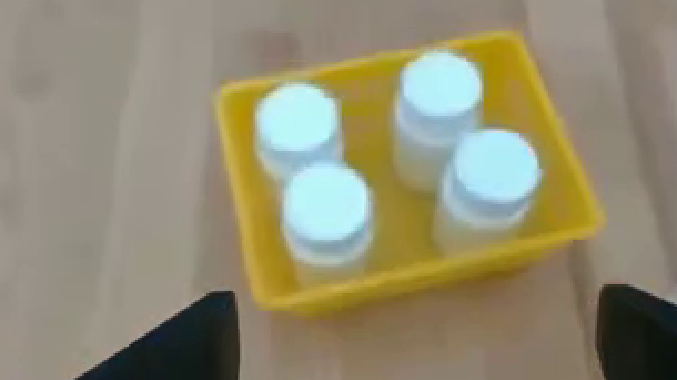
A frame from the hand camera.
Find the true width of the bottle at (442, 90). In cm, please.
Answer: I'd put it at 3.9 cm.
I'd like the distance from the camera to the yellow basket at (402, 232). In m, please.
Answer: 0.366 m or so.
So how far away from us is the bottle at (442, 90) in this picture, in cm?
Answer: That's 32.1 cm.
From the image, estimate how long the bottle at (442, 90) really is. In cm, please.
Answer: That's around 7.1 cm.
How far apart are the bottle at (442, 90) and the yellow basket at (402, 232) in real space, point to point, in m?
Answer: Around 0.081 m, point to point.
